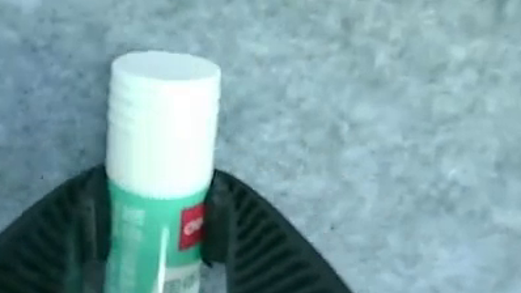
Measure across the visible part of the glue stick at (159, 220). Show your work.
Physical span ≈ 1.7 cm
Edges: (111, 218), (202, 223)
Span in the image = √((202 - 111)² + (223 - 218)²) = 91 px
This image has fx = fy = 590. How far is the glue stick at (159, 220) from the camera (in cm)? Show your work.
Distance = focal length × physical span / span in the image = 590 × 1.7 / 91 = 11.0 cm
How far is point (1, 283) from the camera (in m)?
0.09
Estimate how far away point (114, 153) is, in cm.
10.9
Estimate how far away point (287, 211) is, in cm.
12.5
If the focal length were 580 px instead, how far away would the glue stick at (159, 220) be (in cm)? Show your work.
Distance = focal length × physical span / span in the image = 580 × 1.7 / 91 = 10.8 cm
